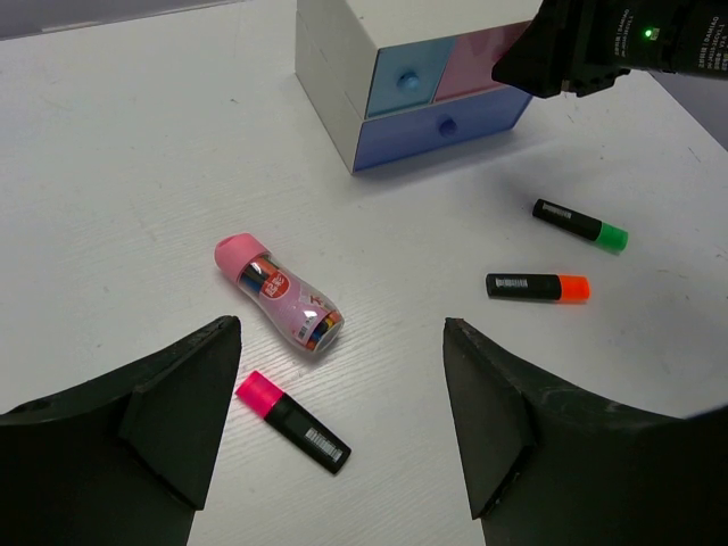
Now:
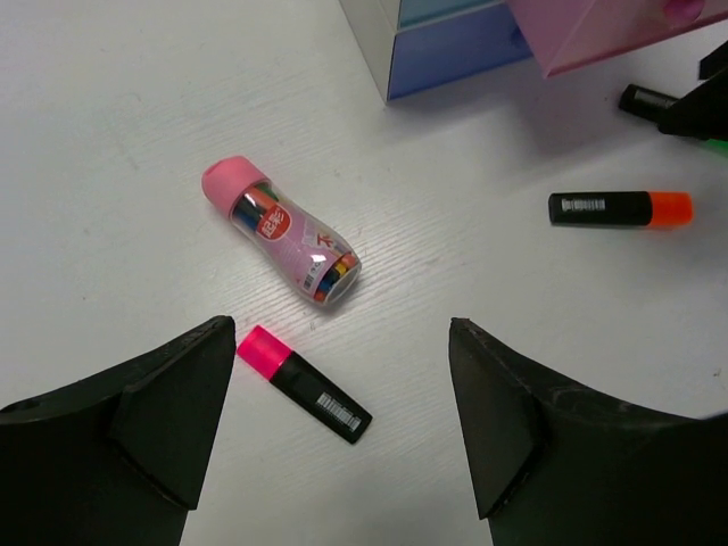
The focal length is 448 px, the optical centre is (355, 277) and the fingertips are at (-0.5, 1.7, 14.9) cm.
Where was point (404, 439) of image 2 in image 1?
[379, 470]
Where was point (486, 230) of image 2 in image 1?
[439, 300]
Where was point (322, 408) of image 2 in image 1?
[309, 441]
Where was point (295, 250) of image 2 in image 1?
[292, 307]
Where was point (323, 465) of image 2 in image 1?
[308, 495]
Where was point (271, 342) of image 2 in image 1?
[266, 385]
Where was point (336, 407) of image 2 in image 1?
[321, 440]
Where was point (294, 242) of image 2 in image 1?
[292, 300]
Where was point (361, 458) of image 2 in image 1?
[341, 488]
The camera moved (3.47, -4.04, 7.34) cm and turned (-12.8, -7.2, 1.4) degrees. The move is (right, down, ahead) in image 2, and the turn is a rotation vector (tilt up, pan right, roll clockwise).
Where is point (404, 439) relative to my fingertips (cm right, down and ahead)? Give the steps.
Match in image 1: (379, 470)
Lens distortion: small
With the camera's turn undone = (379, 470) rotated by (12.8, 7.2, -1.4) degrees = (436, 361)
Parallax in y = 361 − 439 = -78 px
Pixels from centre = 361 − 277 = 84 px
Depth = (focal length × move down − pixels from centre × move ahead) / parallax = (448 × (-4.04) − 84 × 7.34) / (-78) = (-1809.92 − 616.56) / (-78) = -2426.48 / (-78) = 31.1 cm
Right of the camera = (x − centre x) × depth / focal length = (404 − 355) × 31.1 / 448 = 3.4 cm
Down from the camera = (y − centre y) × depth / focal length = (439 − 277) × 31.1 / 448 = 11.2 cm
From the fingertips = (right, down, depth) − fingertips = (3.4, 11.2, 31.1) − (-0.5, 1.7, 14.9) = (3.9, 9.5, 16.2) cm
Between the fingers? no
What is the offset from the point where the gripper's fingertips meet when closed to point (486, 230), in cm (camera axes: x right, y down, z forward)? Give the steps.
Match in image 1: (439, 300)
Lens distortion: small
With the camera's turn undone = (439, 300) rotated by (12.8, 7.2, -1.4) degrees = (500, 195)
Parallax in y = 195 − 230 = -35 px
Pixels from centre = 195 − 277 = -82 px
Depth = (focal length × move down − pixels from centre × move ahead) / parallax = (448 × (-4.04) − (-82) × 7.34) / (-35) = (-1809.92 − (-601.88)) / (-35) = -1208.04 / (-35) = 34.5 cm
Right of the camera = (x − centre x) × depth / focal length = (486 − 355) × 34.5 / 448 = 10.1 cm
Down from the camera = (y − centre y) × depth / focal length = (230 − 277) × 34.5 / 448 = -3.6 cm
From the fingertips = (right, down, depth) − fingertips = (10.1, -3.6, 34.5) − (-0.5, 1.7, 14.9) = (10.6, -5.3, 19.6) cm
Between the fingers? no
